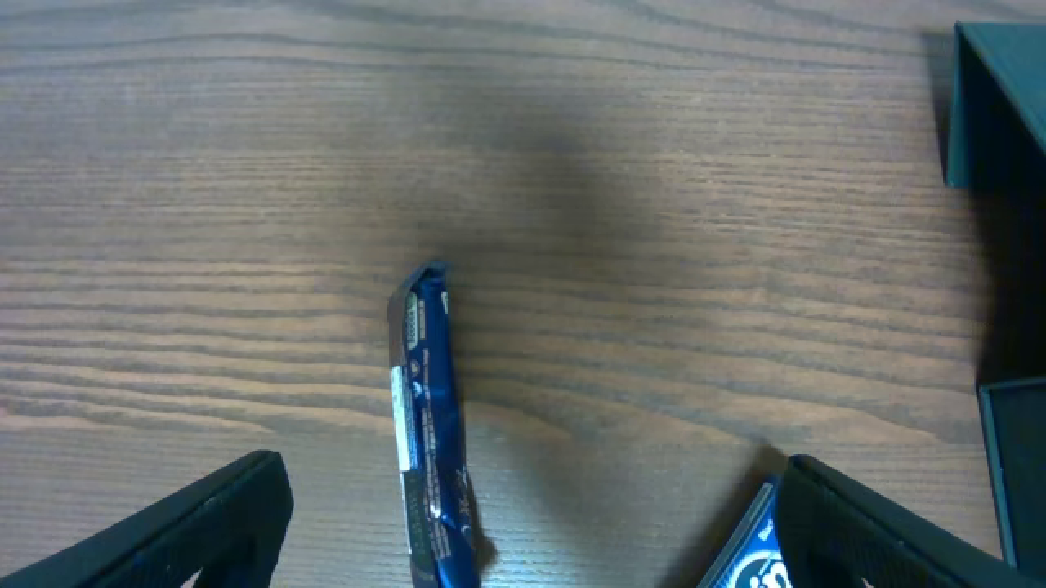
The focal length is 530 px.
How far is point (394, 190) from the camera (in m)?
0.269
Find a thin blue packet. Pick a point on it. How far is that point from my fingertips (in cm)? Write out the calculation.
Where the fingertips would meet: pixel (521, 483), depth ≈ 9.5 cm
Thin blue packet: pixel (429, 425), depth ≈ 21.1 cm
Forward = object depth - fingertip depth = 21.1 - 9.5 = 11.6 cm
Right of the fingertips ≈ -3.8 cm
Down from the fingertips ≈ 1.8 cm
Straight-line distance = sqrt(forward^2 + right^2 + down^2) = sqrt(11.6^2 + (-3.8)^2 + 1.8^2) = 12.3 cm
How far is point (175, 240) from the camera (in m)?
0.265
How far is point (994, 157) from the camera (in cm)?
26.0
